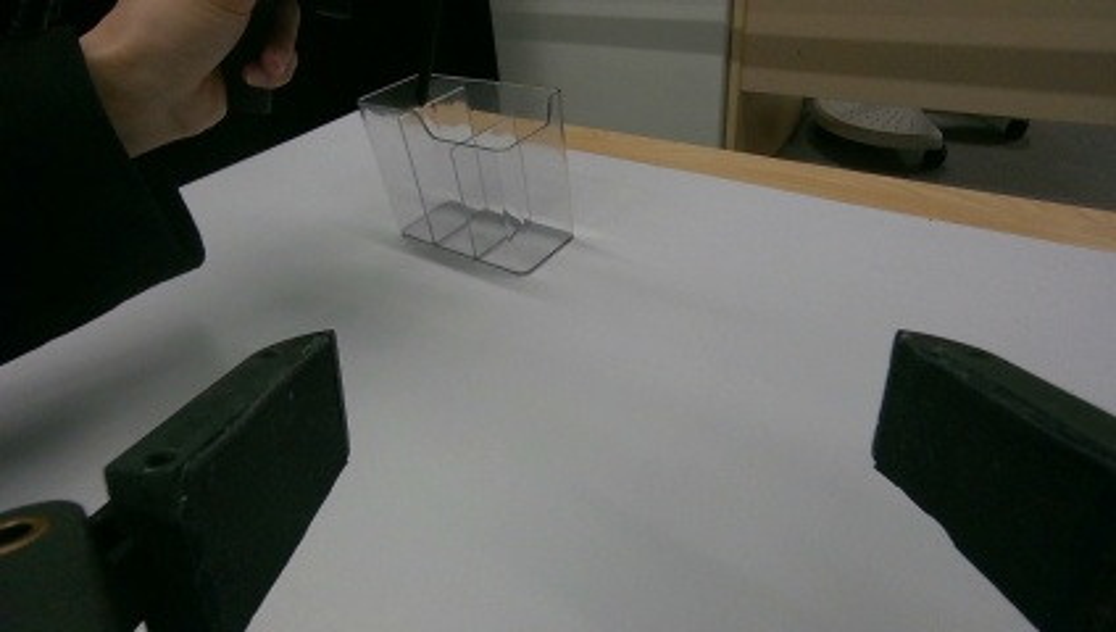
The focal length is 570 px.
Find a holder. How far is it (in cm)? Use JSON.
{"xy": [475, 169], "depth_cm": 33.4}
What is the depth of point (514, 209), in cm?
34.0
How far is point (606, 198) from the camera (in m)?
0.44
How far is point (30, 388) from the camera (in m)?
0.33
